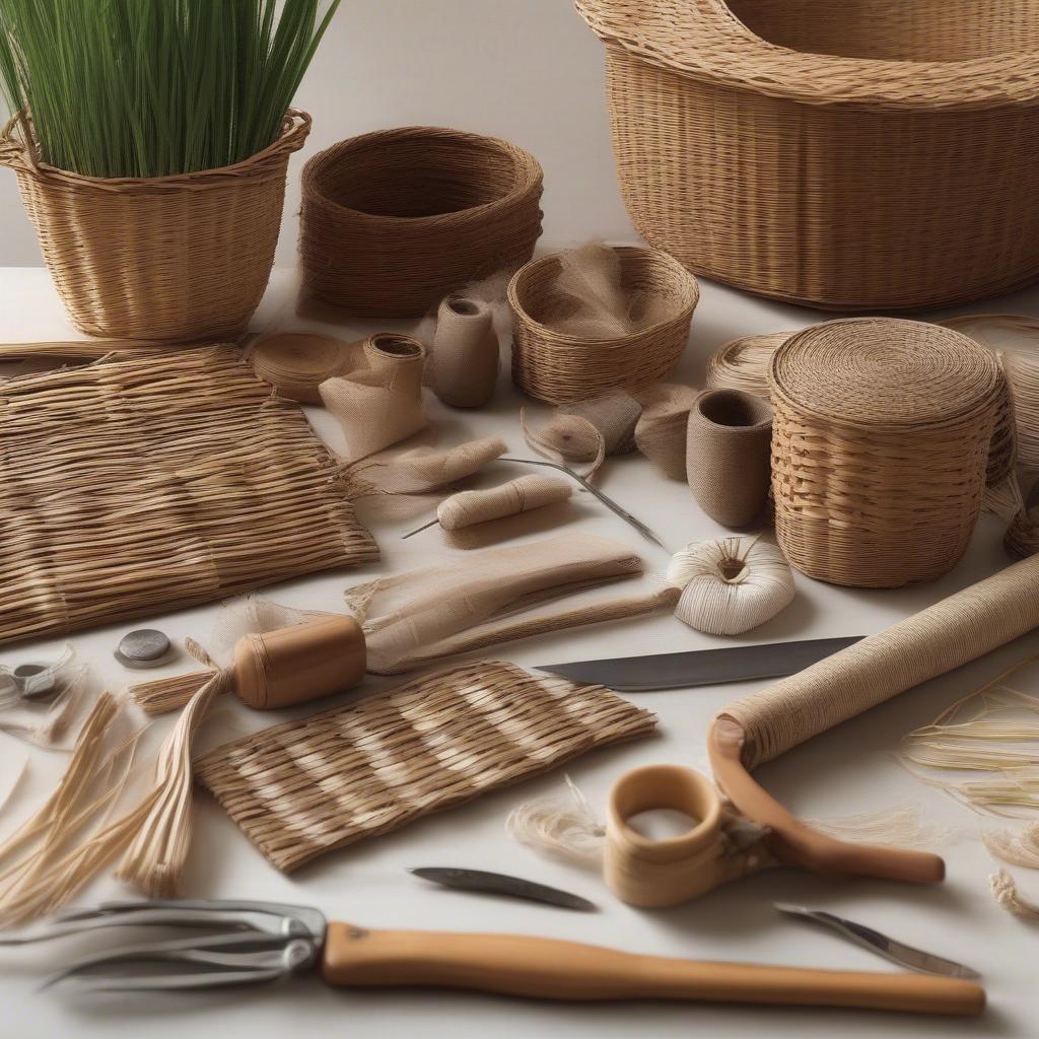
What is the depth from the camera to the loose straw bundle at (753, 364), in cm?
134.8
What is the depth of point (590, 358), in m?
1.36
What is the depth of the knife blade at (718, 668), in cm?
118.5
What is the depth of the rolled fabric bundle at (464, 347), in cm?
136.9
